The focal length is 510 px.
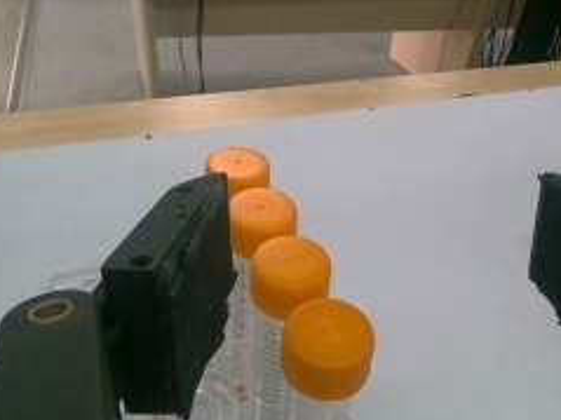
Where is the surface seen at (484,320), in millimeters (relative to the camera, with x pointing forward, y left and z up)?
(273, -113, -61)

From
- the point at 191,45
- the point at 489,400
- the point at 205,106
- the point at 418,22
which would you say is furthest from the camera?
the point at 191,45

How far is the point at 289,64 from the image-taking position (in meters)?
2.215

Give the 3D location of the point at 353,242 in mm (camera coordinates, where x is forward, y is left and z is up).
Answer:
(320, -47, -21)

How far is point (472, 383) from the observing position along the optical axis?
0.791 ft

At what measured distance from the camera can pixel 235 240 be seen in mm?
144

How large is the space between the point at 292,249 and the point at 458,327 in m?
0.174

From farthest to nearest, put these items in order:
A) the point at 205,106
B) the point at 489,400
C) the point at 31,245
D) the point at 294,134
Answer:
1. the point at 205,106
2. the point at 294,134
3. the point at 31,245
4. the point at 489,400

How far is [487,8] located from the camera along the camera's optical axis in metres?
1.672

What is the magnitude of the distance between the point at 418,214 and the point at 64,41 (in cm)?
238.3

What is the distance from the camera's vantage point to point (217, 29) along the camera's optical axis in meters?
1.530

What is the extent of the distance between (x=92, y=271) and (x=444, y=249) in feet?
0.687

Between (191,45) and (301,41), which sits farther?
(301,41)

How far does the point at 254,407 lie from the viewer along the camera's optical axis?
0.502ft

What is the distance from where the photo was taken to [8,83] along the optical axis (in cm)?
197.8

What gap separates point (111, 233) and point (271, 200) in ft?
0.639

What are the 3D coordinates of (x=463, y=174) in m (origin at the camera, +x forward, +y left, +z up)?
(0.389, -0.145, 0.028)

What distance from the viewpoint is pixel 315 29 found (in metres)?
1.602

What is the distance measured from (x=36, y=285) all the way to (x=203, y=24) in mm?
1363

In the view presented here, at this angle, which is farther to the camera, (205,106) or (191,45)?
(191,45)

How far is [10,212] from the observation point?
0.328 metres

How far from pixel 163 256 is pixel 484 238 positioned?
11.68 inches
